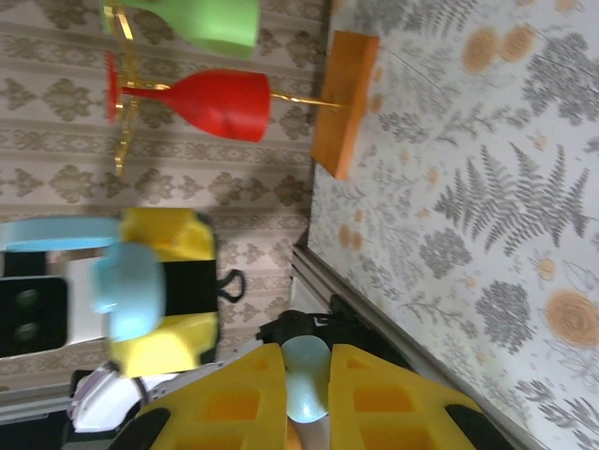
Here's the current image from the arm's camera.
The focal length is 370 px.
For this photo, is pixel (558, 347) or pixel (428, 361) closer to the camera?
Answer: pixel (558, 347)
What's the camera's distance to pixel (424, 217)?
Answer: 16.6 inches
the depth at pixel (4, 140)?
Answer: 23.2 inches
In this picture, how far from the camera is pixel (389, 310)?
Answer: 19.2 inches
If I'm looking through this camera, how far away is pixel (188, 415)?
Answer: 2.4 inches
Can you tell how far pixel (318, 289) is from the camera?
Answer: 27.4 inches
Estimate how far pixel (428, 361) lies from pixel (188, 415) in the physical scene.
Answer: 16.3 inches
